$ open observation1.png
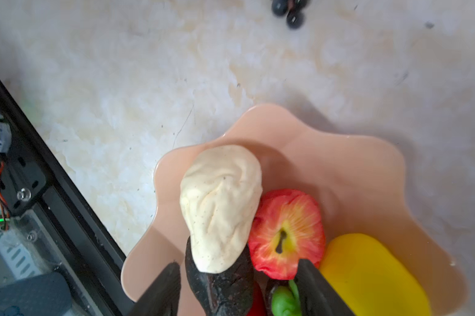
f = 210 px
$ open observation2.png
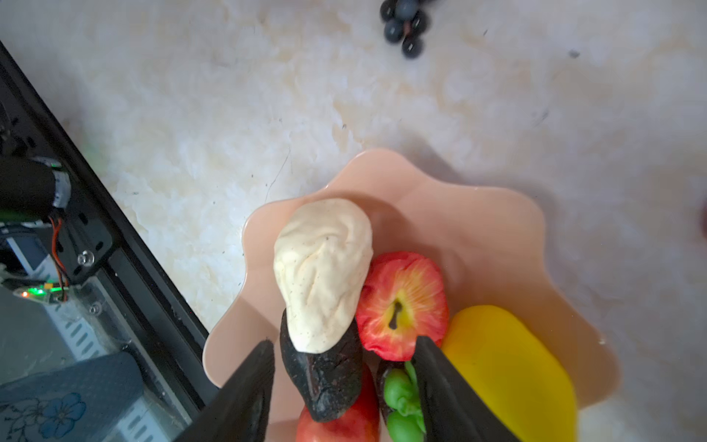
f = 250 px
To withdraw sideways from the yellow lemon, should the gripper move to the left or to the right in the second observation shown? left
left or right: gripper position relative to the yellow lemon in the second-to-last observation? left
